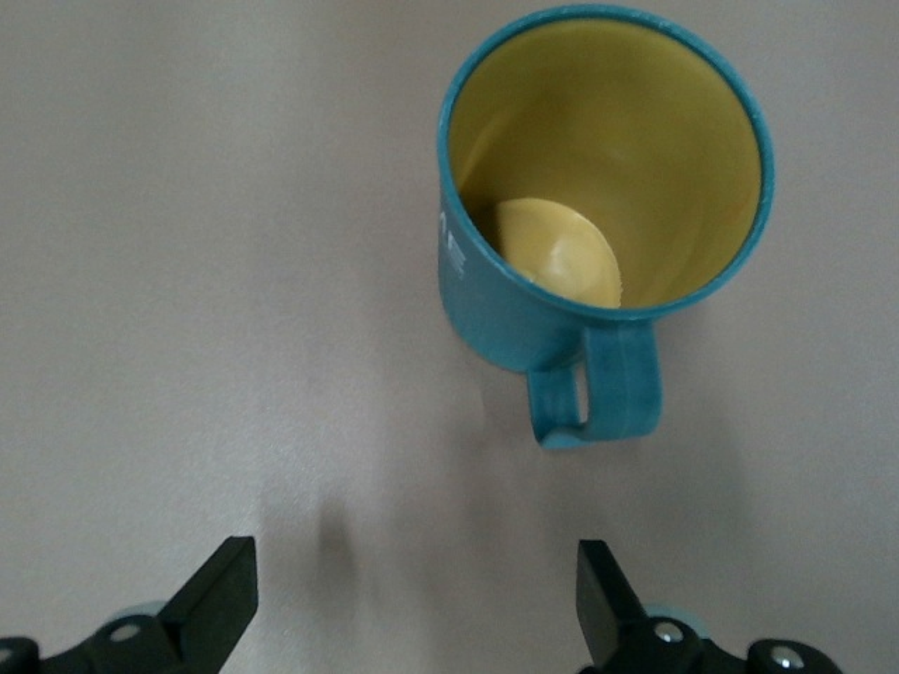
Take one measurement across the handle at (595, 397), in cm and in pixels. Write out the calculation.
True size ≈ 2.7 cm
Edges: (584, 329), (603, 440)
Size in pixels = √((603 − 584)² + (440 − 329)²) = 113 px
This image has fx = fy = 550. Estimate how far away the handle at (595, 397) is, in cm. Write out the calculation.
Depth = focal length × true size / size in pixels = 550 × 2.7 / 113 = 13.1 cm
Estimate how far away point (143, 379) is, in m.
0.20
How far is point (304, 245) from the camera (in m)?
0.21
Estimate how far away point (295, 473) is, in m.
0.20
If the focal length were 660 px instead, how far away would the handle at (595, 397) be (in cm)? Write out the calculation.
Depth = focal length × true size / size in pixels = 660 × 2.7 / 113 = 15.8 cm
